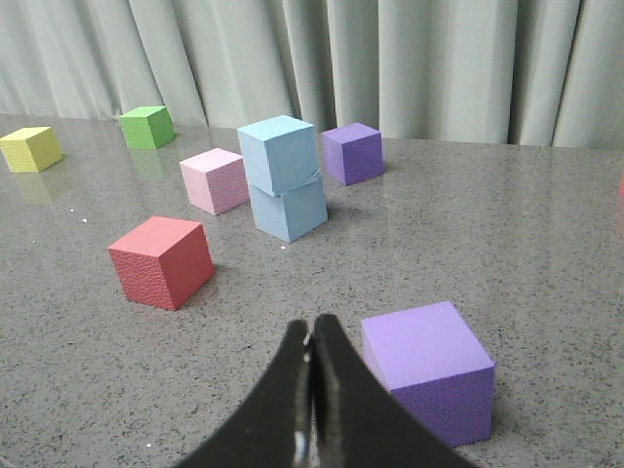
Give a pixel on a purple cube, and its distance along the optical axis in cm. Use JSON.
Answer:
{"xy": [428, 370], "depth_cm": 27.0}

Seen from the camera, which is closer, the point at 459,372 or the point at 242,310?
the point at 459,372

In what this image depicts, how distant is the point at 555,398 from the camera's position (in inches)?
12.41

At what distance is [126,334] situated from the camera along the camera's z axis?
0.422 metres

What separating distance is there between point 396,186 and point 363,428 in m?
0.562

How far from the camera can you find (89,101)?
3.585 feet

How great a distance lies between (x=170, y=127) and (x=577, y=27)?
66.2 cm

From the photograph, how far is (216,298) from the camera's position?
0.452 meters

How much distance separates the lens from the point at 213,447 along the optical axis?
0.067m

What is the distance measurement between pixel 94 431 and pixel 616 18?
68.5 centimetres

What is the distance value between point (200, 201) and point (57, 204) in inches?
9.31

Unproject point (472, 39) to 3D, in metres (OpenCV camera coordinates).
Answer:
(0.223, -0.250, 0.660)

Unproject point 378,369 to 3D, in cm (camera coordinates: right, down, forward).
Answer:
(4.1, 8.6, 28.2)

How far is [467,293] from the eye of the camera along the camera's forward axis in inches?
16.40

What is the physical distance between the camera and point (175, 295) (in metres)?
0.441

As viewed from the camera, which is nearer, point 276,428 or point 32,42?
point 276,428

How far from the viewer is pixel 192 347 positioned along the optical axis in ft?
1.308

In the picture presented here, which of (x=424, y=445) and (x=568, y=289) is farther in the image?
(x=568, y=289)
